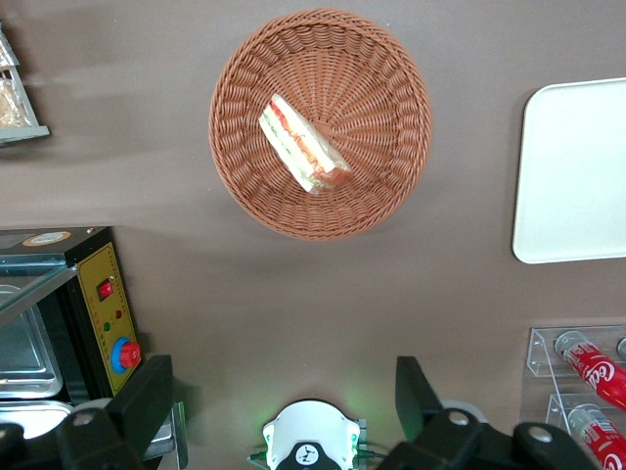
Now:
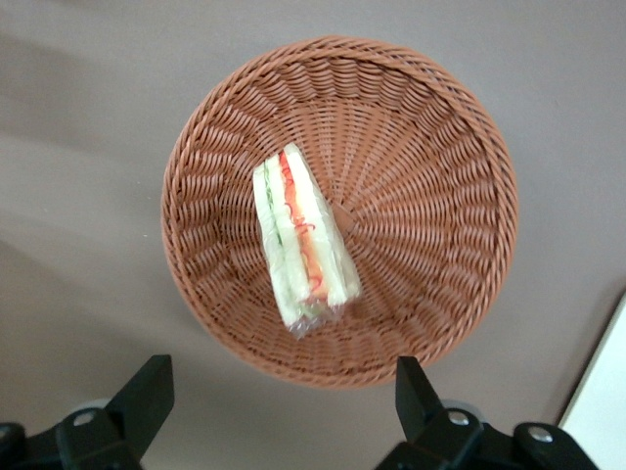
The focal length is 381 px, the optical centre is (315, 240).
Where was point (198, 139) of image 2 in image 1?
[220, 113]
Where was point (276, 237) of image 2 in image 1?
[285, 150]
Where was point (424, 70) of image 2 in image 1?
[333, 17]
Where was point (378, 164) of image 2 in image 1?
[331, 86]
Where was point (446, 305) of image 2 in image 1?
[406, 157]
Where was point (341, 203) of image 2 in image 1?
[318, 119]
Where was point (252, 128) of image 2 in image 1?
[248, 94]
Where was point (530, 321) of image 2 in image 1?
[470, 150]
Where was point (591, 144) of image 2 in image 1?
[464, 16]
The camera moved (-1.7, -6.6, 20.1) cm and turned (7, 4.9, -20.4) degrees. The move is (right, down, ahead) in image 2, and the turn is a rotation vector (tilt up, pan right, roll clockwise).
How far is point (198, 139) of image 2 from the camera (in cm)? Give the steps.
Same point in image 1: (220, 113)
Lens distortion: small
Without the rotation = (220, 113) rotated by (-7, -4.9, 20.4) degrees = (231, 130)
Parallax in x = 231 − 198 = 33 px
Pixels from centre = 231 − 315 = -84 px
Depth = (focal length × move right − pixels from centre × move ahead) / parallax = (381 × (-1.7) − (-84) × 20.1) / 33 = (-647.7 − (-1688.4)) / 33 = 1040.7 / 33 = 31.5 cm
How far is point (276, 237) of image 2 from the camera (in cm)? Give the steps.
Same point in image 1: (285, 150)
Lens distortion: small
Without the rotation = (285, 150) rotated by (-7, -4.9, 20.4) degrees = (278, 186)
Parallax in y = 186 − 237 = -51 px
Pixels from centre = 186 − 240 = -54 px
Depth = (focal length × move down − pixels from centre × move ahead) / parallax = (381 × (-6.6) − (-54) × 20.1) / (-51) = (-2514.6 − (-1085.4)) / (-51) = -1429.2 / (-51) = 28.0 cm
